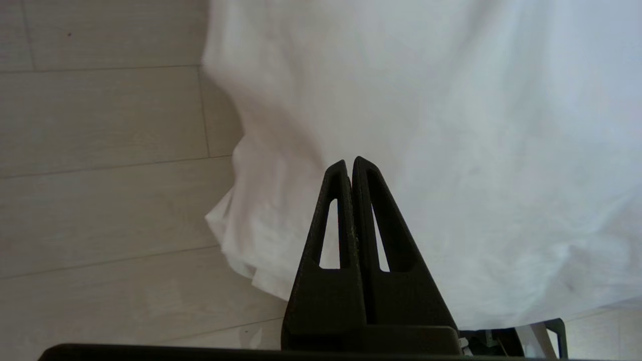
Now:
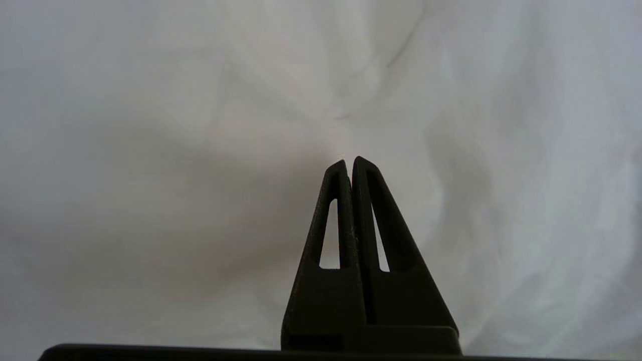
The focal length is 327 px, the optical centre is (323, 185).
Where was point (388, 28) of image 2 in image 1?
out of view
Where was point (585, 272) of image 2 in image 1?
out of view
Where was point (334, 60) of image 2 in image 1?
out of view
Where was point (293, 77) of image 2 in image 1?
out of view
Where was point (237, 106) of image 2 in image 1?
out of view
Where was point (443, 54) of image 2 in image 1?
out of view
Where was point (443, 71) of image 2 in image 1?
out of view
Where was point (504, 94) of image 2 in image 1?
out of view
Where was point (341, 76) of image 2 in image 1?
out of view
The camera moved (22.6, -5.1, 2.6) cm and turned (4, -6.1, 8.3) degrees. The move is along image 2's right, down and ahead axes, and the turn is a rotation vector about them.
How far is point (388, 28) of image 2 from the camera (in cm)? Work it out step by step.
Match in image 1: out of view, so can't triangulate
Depth ≈ 13.4 cm
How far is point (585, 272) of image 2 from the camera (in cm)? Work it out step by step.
Match in image 1: out of view, so can't triangulate
Depth ≈ 19.0 cm
